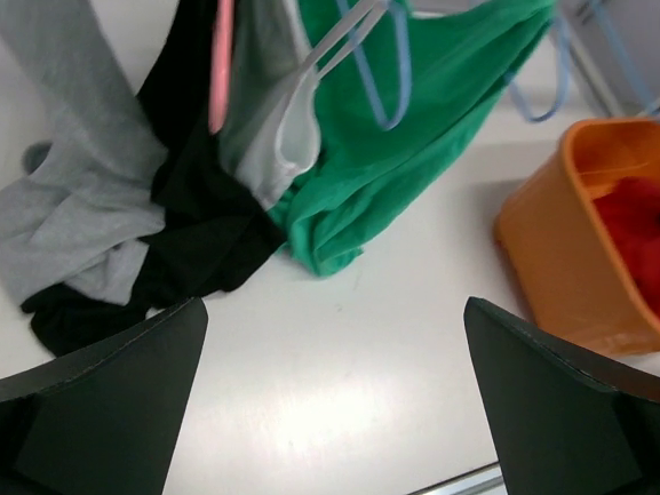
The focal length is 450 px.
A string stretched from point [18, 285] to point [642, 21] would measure 1.068 metres.
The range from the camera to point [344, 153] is 0.497 metres.
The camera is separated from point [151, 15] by 0.614 metres.
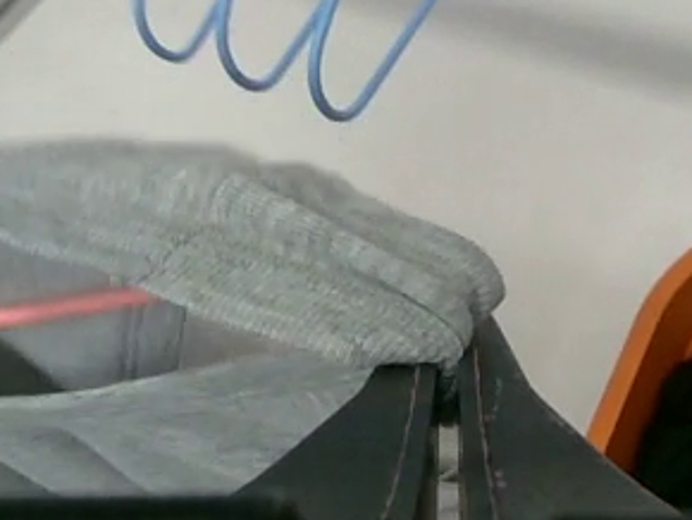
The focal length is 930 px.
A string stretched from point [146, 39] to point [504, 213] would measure 0.337 metres.
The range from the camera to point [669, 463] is 0.352 metres.
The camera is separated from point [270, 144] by 0.678 metres.
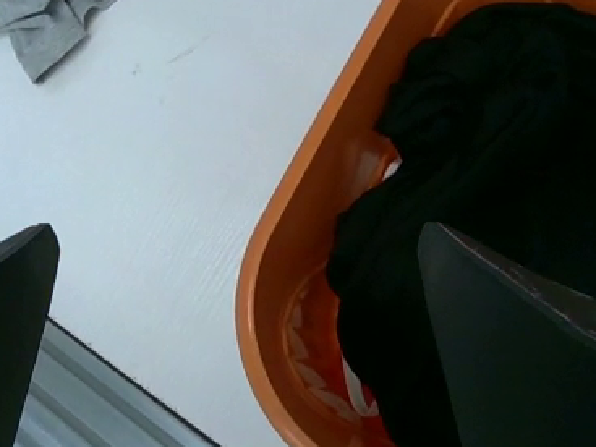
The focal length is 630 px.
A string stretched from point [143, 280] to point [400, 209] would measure 0.238 metres.
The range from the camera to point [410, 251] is 0.286 metres.
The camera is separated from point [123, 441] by 0.437 metres.
